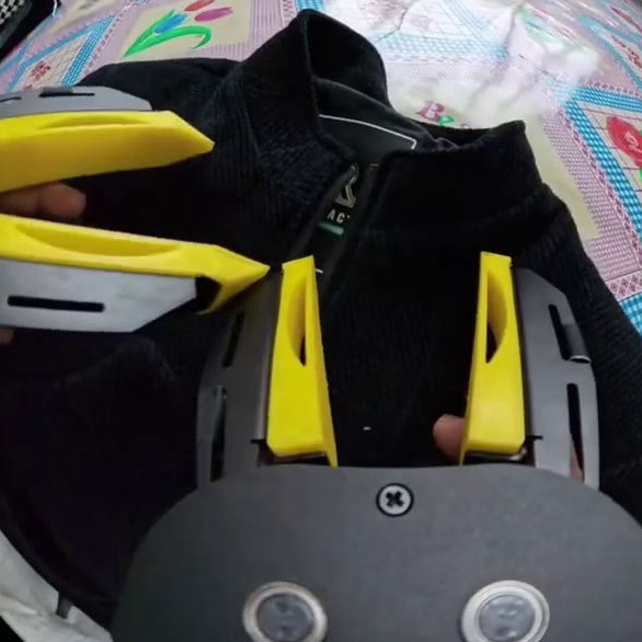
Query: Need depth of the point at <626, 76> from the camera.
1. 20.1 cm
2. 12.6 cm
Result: 1
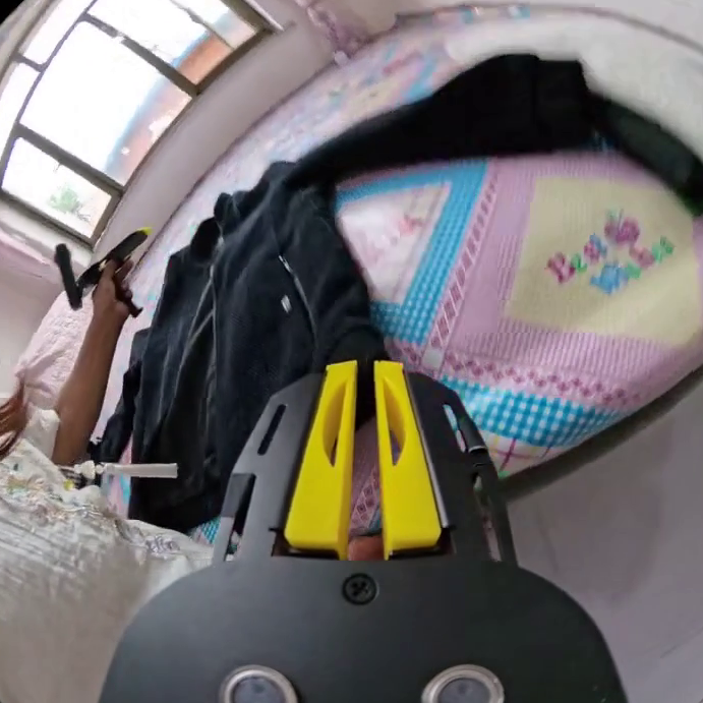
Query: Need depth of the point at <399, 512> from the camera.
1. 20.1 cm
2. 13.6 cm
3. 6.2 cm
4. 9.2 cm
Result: 3
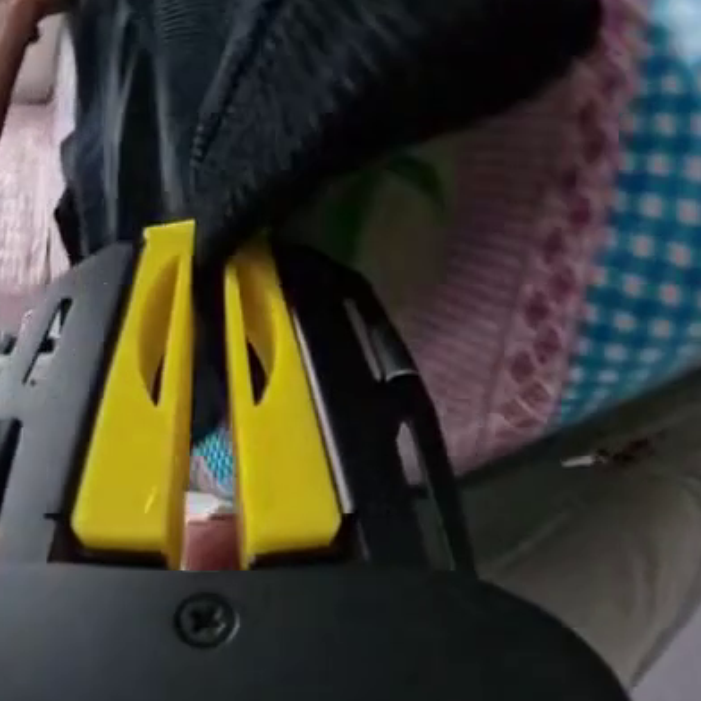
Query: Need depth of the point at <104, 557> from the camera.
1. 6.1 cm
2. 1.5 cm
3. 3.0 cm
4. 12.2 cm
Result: 1
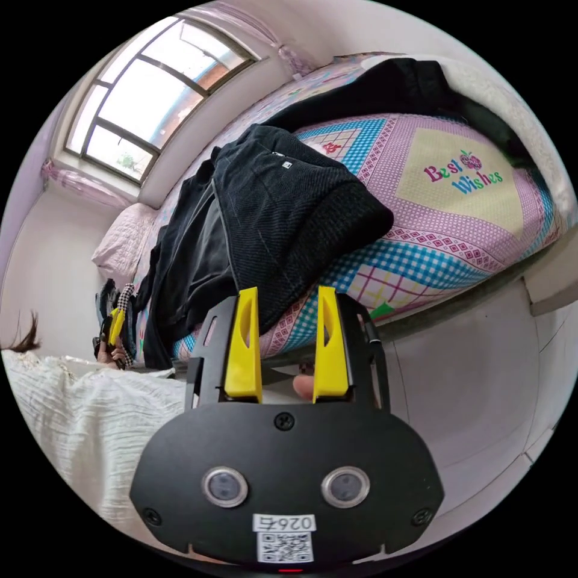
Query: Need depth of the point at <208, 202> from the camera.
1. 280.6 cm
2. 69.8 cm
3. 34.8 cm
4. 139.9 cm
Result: 3
